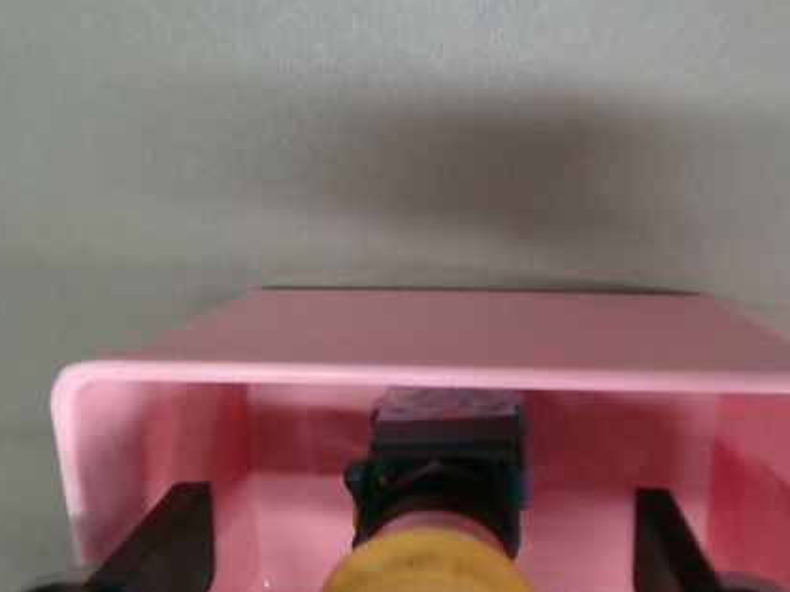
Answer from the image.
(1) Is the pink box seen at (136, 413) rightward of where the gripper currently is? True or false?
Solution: False
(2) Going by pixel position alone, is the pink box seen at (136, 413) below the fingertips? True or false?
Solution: False.
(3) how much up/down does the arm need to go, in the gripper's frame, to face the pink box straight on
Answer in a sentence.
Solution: It's 2.9 cm up.
